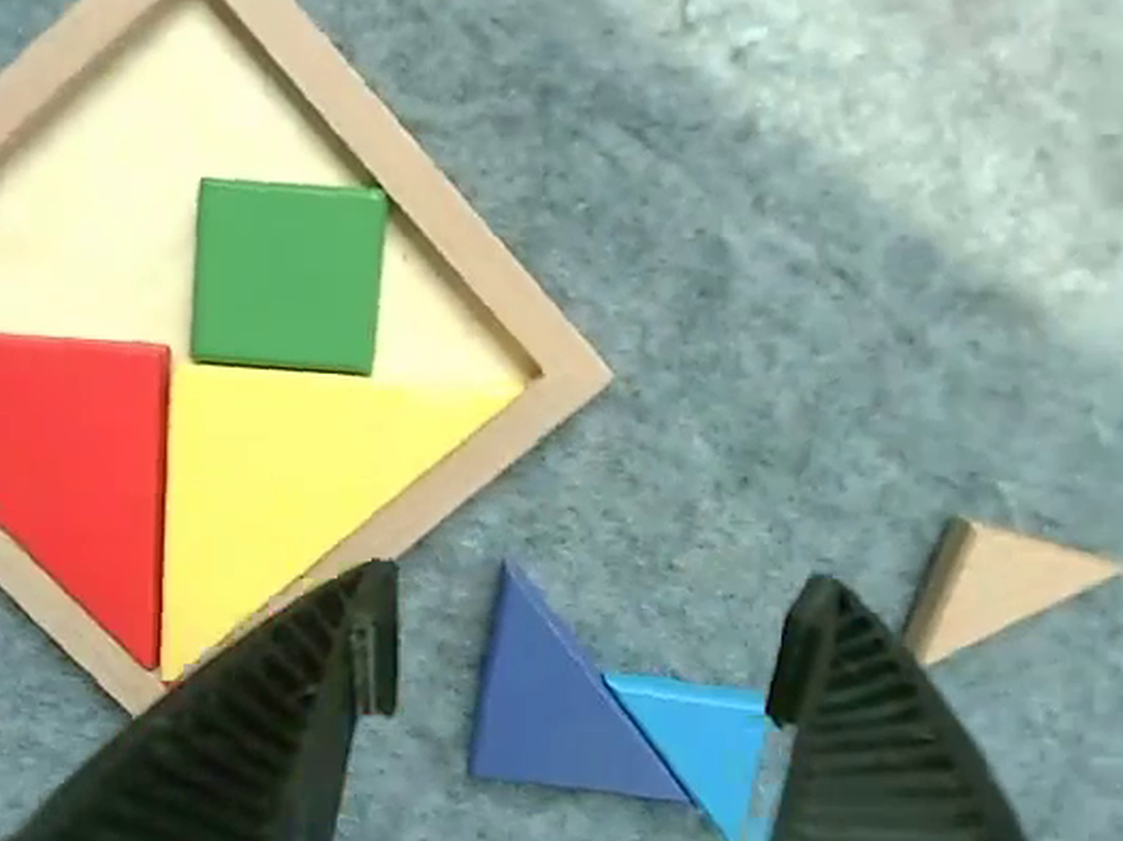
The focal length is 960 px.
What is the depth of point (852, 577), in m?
0.201
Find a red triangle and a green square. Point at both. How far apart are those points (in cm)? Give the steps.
Red triangle: at (43, 423), depth: about 18.8 cm
Green square: at (291, 252), depth: about 18.1 cm
Difference across the image: about 5.9 cm
Depth difference = 18.8 - 18.1 = 0.7 cm
Total distance = sqrt(difference across the image^2 + depth difference^2) = sqrt(5.9^2 + 0.7^2) = 5.9 cm
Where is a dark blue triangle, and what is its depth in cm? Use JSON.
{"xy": [551, 726], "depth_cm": 19.9}
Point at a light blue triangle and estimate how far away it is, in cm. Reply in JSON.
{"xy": [707, 733], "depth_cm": 19.9}
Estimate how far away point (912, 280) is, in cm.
19.1
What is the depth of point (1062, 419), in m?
0.195
